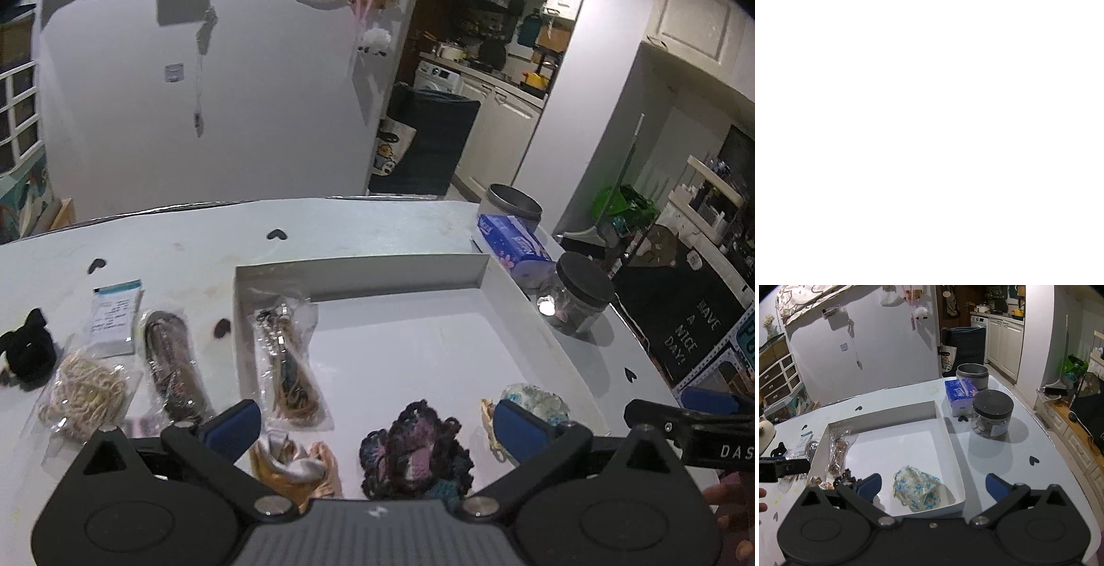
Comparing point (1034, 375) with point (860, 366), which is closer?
point (860, 366)

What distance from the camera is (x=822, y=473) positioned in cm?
31.3

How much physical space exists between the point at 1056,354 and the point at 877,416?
167.1 cm

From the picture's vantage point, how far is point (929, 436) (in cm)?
38.4

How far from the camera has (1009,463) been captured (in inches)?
12.33

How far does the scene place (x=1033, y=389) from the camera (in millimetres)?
1480

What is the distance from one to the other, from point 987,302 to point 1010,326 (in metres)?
1.352

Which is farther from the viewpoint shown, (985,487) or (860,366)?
(860,366)

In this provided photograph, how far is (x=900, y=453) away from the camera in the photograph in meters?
0.357

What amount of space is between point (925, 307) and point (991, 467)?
102.0 cm

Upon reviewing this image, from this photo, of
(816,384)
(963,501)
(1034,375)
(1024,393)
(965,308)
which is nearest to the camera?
(963,501)

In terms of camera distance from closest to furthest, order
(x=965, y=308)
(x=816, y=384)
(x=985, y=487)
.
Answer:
(x=985, y=487) < (x=816, y=384) < (x=965, y=308)

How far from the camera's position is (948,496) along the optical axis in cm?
27.6

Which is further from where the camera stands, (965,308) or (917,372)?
(965,308)

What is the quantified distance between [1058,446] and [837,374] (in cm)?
202.8

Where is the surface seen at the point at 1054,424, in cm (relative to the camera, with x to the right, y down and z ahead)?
(119.2, -11.0, 127.3)

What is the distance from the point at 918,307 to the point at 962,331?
0.388 m

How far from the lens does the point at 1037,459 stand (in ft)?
1.008

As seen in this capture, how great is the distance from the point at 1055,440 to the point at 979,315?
227.7 centimetres

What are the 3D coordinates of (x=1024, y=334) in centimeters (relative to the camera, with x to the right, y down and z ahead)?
(99.7, -111.6, 132.1)

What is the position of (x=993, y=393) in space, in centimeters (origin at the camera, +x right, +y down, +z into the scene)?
(14.2, -9.9, 35.8)

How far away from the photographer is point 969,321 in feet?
8.312

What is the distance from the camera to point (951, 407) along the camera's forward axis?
0.410m
